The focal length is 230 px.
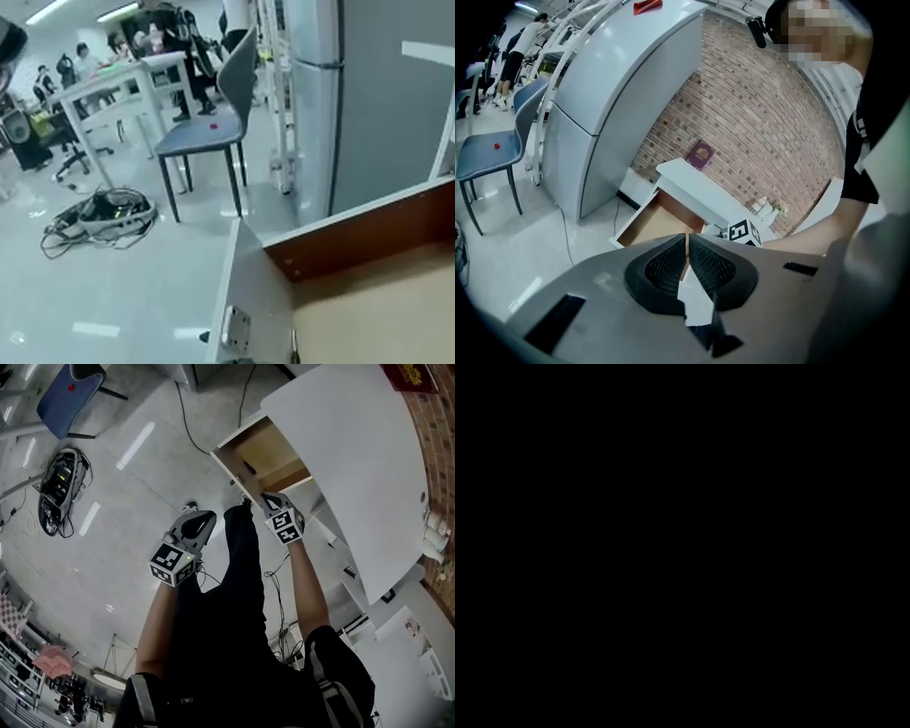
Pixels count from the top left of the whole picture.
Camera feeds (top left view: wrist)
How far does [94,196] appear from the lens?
1.349 meters

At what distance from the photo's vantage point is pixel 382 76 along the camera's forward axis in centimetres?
48.0

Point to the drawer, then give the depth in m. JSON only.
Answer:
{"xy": [413, 327], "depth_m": 0.184}

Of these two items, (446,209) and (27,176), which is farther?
(27,176)

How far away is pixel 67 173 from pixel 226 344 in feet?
9.091

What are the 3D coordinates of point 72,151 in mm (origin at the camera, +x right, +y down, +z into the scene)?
(-1606, -383, 2300)

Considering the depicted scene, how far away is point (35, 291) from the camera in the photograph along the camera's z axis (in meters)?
0.995

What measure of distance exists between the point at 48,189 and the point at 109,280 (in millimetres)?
1756

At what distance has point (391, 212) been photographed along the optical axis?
242 millimetres

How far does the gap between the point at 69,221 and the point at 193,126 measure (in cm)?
87.9

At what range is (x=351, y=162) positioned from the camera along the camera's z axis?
1.956 feet

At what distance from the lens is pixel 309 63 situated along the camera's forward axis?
0.556 metres

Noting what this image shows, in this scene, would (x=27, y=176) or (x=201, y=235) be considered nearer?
(x=201, y=235)

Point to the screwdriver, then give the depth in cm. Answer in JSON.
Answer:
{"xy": [295, 353], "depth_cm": 24.5}

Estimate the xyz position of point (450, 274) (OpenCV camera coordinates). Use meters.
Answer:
(0.271, 0.094, 0.200)

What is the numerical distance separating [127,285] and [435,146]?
1.224 m

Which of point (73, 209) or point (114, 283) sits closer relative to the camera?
point (114, 283)

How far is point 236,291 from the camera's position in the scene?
0.219 meters

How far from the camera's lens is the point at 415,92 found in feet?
1.583
